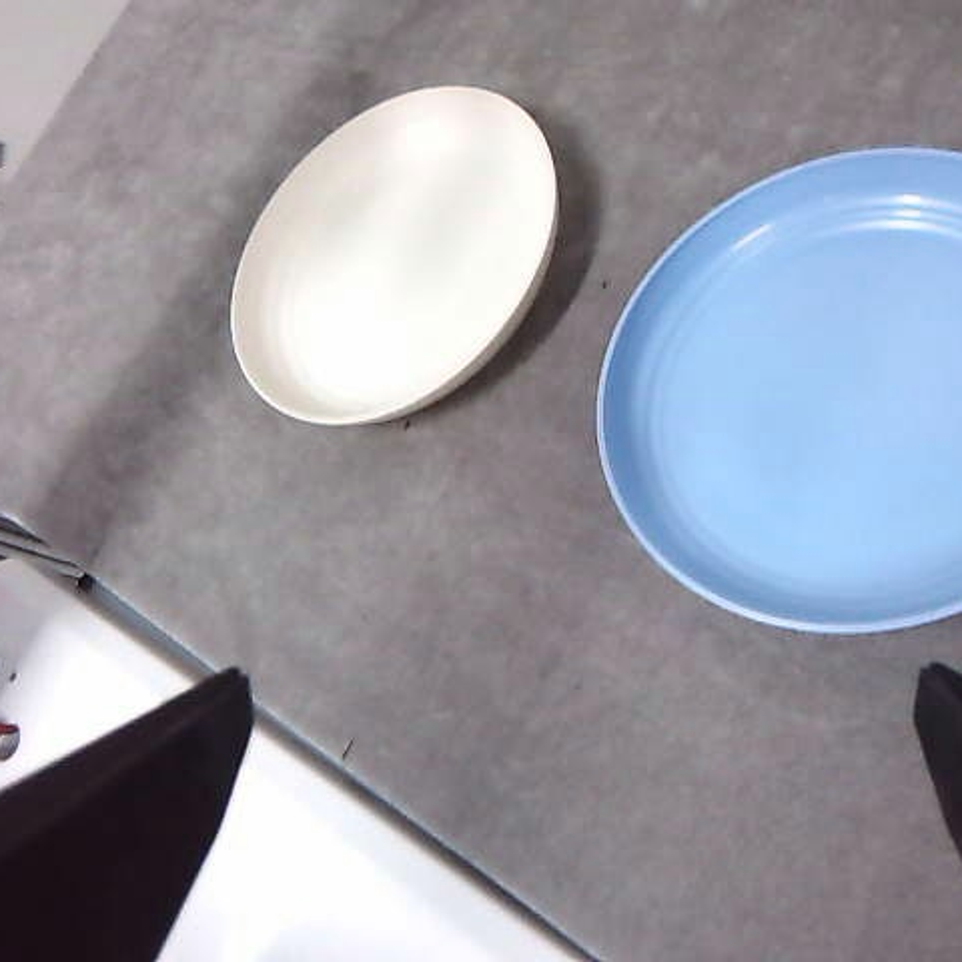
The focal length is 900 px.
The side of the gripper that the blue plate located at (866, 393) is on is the right.
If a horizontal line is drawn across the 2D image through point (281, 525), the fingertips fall below it.
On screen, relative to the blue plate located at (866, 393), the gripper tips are lower.
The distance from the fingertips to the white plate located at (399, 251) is 42 centimeters.
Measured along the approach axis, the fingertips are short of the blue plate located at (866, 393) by 24 centimeters.
